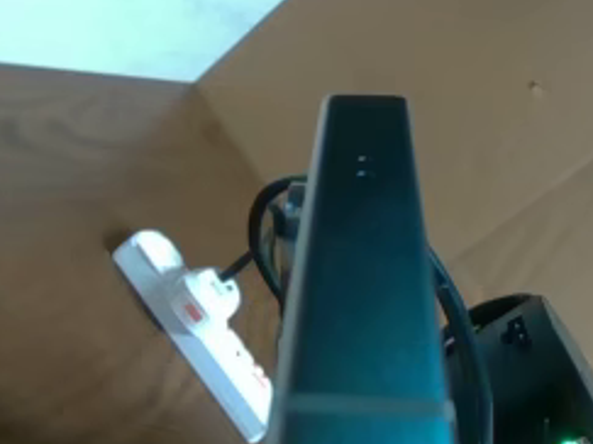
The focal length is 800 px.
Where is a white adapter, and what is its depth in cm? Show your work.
Position in the image: (194, 301)
Opposite edges: (178, 350), (237, 306)
Span in pixels = √((237 - 178)² + (350 - 306)²) = 74 px
True span ≈ 6.3 cm
Depth = focal length × true span / span in pixels = 800 × 6.3 / 74 = 68.1 cm
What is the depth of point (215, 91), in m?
1.091
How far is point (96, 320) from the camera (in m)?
0.614
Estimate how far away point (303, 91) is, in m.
1.055
